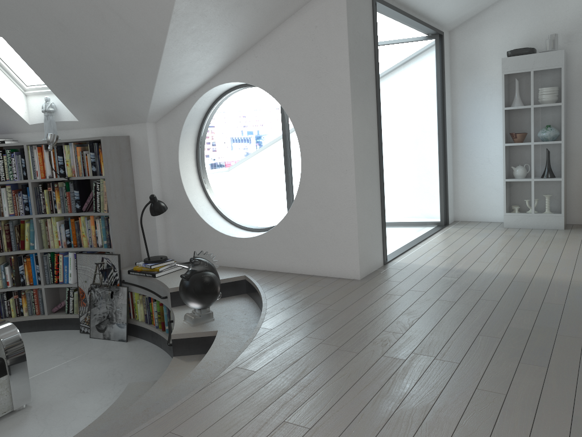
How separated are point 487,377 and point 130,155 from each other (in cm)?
415

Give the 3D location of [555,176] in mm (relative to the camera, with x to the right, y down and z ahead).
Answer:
(13236, -1337, 25258)

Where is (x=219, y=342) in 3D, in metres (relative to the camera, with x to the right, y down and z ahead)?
(-0.50, 0.97, 3.52)

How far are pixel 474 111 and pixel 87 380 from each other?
5.32m

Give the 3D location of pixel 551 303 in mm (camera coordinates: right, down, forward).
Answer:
(1745, 670, 3374)

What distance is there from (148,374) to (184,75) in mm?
2607

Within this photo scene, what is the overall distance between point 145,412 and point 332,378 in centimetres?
101

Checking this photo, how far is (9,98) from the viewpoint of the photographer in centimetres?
517

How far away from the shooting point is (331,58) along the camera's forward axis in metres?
4.09

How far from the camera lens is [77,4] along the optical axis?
362cm

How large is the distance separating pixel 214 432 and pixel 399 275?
2.53m

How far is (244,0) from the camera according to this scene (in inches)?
145

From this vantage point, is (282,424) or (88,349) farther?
(88,349)

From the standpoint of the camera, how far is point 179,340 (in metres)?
3.75

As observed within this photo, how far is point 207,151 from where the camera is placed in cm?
3457

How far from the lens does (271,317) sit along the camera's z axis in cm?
346

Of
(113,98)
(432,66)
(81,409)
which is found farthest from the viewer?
(432,66)

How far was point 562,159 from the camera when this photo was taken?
5633 mm

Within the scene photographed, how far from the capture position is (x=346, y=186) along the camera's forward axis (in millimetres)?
4179

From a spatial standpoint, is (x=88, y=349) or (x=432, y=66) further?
(x=432, y=66)

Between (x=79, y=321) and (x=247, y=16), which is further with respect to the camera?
(x=79, y=321)

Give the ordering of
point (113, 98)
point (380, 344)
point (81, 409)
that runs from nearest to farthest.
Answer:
point (380, 344), point (81, 409), point (113, 98)

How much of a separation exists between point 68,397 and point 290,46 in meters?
3.36
